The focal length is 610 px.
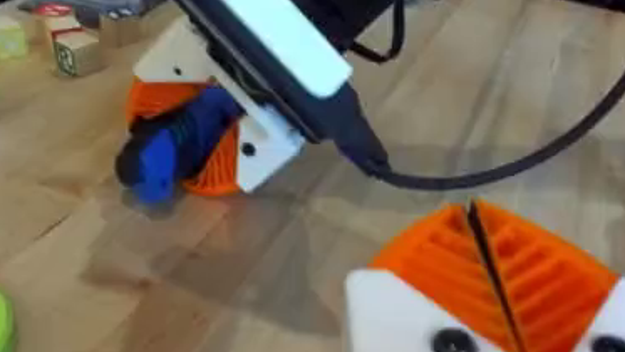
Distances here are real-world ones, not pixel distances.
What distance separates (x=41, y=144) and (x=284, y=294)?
0.245m

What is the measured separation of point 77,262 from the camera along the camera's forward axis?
0.386 metres

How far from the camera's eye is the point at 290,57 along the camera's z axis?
0.849 feet

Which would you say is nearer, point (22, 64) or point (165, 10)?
point (22, 64)

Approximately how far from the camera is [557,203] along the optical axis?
18.90 inches

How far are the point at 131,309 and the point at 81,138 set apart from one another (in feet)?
0.636

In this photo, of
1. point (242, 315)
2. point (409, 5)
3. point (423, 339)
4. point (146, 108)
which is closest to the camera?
point (423, 339)

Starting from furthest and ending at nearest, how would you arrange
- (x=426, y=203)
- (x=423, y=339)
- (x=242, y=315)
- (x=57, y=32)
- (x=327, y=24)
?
(x=57, y=32), (x=426, y=203), (x=242, y=315), (x=327, y=24), (x=423, y=339)

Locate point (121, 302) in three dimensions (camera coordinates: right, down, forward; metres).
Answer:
(-0.114, 0.075, 0.363)

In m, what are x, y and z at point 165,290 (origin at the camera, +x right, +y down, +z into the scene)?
(-0.090, 0.070, 0.373)

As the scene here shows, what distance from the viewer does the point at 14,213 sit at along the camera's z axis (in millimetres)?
418

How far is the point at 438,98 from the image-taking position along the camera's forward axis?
1.997 ft

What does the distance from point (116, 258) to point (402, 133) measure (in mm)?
275

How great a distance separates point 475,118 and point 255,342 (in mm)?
335

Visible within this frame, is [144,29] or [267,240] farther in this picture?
[144,29]

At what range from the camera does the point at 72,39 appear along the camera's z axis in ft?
1.877

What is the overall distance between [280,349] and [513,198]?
0.782 feet

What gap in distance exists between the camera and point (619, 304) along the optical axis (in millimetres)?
126

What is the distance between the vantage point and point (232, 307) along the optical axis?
0.366 meters

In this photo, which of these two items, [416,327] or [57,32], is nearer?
[416,327]

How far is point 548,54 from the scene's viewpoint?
72.0 cm

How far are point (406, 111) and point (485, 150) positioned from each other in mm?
86

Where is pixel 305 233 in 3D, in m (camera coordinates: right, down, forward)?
(-0.005, 0.041, 0.427)
